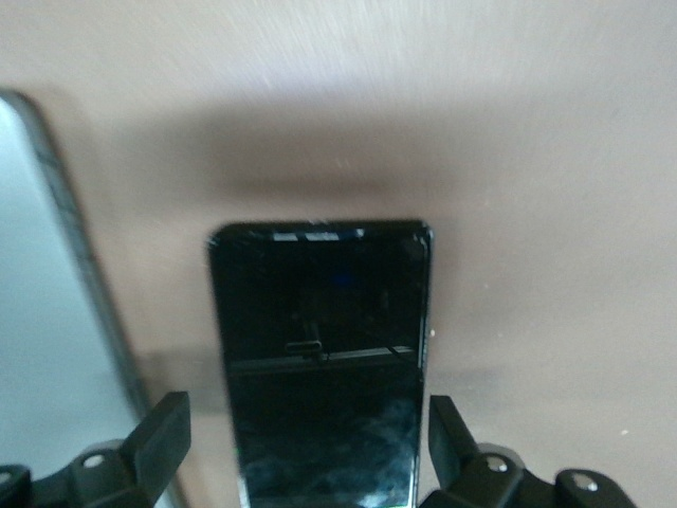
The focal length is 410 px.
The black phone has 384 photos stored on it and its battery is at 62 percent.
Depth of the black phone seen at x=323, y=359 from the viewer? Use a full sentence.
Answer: The distance from the camera to the black phone seen at x=323, y=359 comes out to 13.7 centimetres.
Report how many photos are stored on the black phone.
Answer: The black phone has 384 photos stored on it.
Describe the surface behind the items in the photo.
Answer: It is a plain, slightly shiny surface in a light beige-grey colour.
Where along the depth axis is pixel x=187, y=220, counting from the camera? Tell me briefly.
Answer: The camera is separated from pixel x=187, y=220 by 13.6 centimetres.
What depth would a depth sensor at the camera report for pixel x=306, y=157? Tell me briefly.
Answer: The z-distance from the camera to pixel x=306, y=157 is 12.8 centimetres.
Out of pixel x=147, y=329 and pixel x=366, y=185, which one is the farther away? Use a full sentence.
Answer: Comparing pixel x=147, y=329 with pixel x=366, y=185, the object at greater depth is pixel x=147, y=329.
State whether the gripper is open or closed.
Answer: The gripper is open.
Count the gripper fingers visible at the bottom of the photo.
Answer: Two fingers
